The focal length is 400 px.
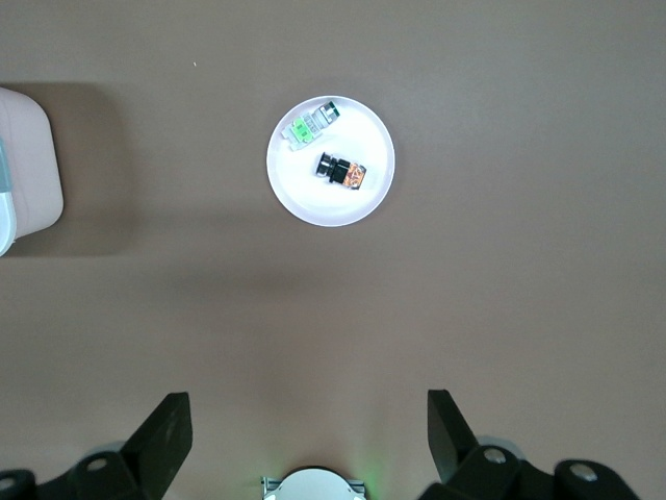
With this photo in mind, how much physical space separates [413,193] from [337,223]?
0.122 meters

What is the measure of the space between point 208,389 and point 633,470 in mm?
759

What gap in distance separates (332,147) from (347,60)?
12.0 centimetres

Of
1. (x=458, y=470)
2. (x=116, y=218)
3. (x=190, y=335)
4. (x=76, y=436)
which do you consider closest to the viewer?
(x=458, y=470)

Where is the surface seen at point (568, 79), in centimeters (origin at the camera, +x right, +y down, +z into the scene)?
(32.7, -24.1, 56.0)

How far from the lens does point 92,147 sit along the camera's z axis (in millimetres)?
597

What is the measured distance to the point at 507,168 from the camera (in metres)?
0.590

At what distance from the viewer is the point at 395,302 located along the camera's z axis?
64.4cm

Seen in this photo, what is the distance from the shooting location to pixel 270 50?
561mm

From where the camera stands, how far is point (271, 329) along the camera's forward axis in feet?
2.163

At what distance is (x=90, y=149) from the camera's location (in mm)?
597

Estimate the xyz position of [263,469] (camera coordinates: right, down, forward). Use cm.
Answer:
(-13.0, 39.4, 72.5)

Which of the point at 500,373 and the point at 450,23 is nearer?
the point at 450,23

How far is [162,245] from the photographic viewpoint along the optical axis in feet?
2.067

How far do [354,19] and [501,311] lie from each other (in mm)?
489

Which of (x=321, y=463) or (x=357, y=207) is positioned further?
(x=321, y=463)

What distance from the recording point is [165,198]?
0.612 meters

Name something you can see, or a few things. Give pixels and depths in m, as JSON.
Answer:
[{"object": "small pink plate", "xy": [370, 130], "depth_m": 0.578}, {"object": "orange switch", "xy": [343, 170], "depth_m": 0.573}, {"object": "silver-and-green switch", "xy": [309, 124], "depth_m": 0.556}, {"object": "white lidded box", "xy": [26, 166], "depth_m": 0.516}]
